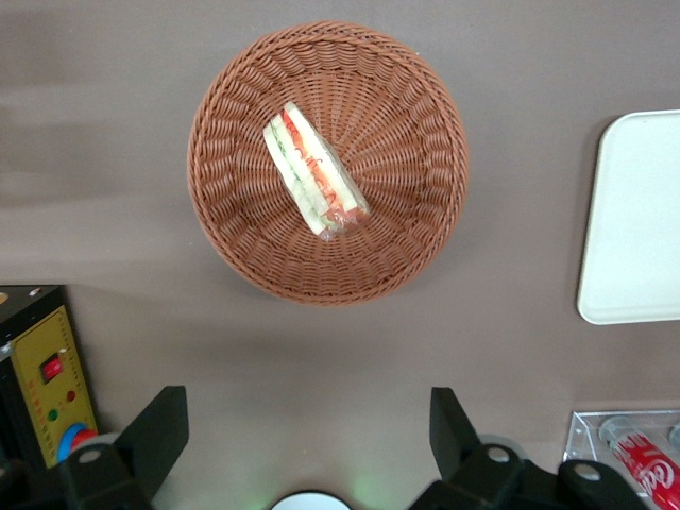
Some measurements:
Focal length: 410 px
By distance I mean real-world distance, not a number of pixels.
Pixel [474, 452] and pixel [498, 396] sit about 21 inches from each other.
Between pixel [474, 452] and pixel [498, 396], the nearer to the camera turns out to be pixel [474, 452].
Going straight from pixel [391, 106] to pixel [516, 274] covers 10 inches.
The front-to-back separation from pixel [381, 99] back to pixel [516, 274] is 3 inches.
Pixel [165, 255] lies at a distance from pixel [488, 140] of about 16 inches.
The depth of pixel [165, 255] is 20 inches.
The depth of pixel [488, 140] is 19 inches.
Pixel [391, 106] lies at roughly 17 inches from the camera.
